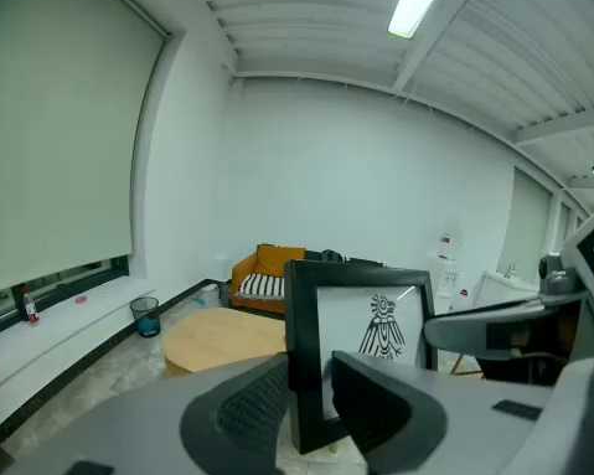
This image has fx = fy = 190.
Input: How far is the surface at 181,284 from me, looking through this camera? (in metres) Just the number.
Output: 1.81
Input: Depth ordering question: the surface at 164,367 in front of the surface at 138,211 relative to the camera?
Output: Yep.
Input: what is distance between the surface at 259,277 and the surface at 206,293
(in metres) Just the number.
Output: 0.81
Input: what is distance of the surface at 259,277 to the camera
(in metres) Just the number.
Output: 1.82
Input: What's the distance to the surface at 206,293 from the camera position? (in metres) Just the number.
Output: 2.08
Input: Report the depth value at the surface at 311,184. (in metres) Just the number.
Output: 2.12
Input: Find the depth of the surface at 233,174. (in metres) Just the number.
Output: 2.21
